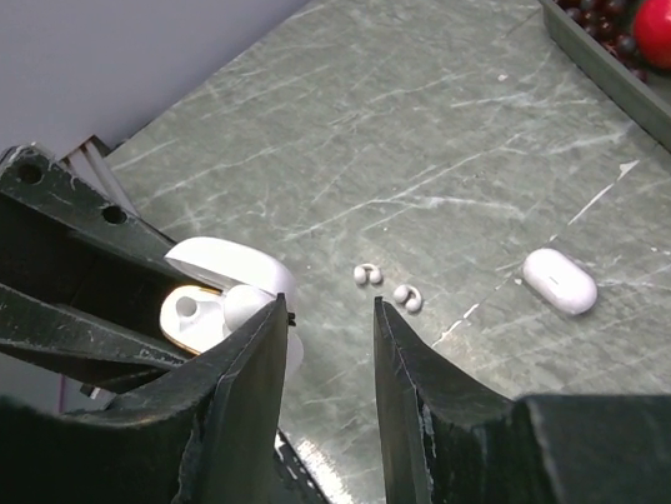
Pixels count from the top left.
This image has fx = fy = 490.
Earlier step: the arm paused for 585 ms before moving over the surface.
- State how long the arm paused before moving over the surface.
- 585 ms
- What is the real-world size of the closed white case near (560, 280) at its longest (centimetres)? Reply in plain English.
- The object referred to as the closed white case near (560, 280) is roughly 6.8 cm long.
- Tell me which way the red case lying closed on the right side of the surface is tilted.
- The closed case on the right is white, not red, and it slants down towards the right.
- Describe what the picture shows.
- A dark gripper reaches over a grey marbled surface with an open white case, a closed white case, small white pieces that look like earbuds, and part of a tray holding dark round things and something red.
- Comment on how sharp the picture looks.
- Slightly soft and grainy
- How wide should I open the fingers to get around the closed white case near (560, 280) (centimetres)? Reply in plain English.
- The real width of the closed white case near (560, 280) is roughly 4.0 cm.
